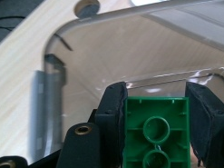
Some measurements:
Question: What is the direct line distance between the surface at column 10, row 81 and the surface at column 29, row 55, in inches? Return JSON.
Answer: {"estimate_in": 2.1}

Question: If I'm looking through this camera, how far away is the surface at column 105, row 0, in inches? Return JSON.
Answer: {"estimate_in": 14.6}

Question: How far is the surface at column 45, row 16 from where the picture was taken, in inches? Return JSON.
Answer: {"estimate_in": 15.2}

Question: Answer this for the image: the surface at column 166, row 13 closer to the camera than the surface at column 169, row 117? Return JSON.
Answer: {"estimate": false}

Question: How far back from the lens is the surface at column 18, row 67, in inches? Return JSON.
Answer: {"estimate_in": 14.0}

